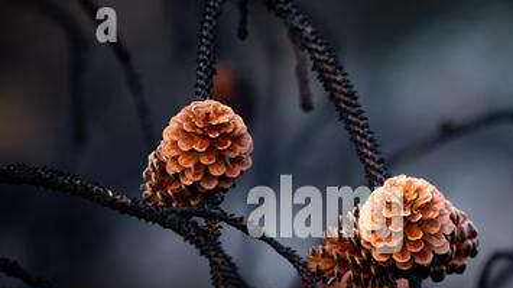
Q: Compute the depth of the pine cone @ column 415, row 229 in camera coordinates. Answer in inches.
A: 39.1 inches
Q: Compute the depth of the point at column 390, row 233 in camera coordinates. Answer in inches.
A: 39.2 inches
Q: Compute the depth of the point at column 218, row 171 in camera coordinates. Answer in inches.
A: 40.3 inches
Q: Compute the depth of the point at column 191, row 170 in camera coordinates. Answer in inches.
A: 40.1 inches
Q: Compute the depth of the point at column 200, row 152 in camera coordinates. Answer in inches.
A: 40.2 inches
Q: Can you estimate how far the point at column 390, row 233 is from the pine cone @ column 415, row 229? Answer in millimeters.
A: 16 millimeters
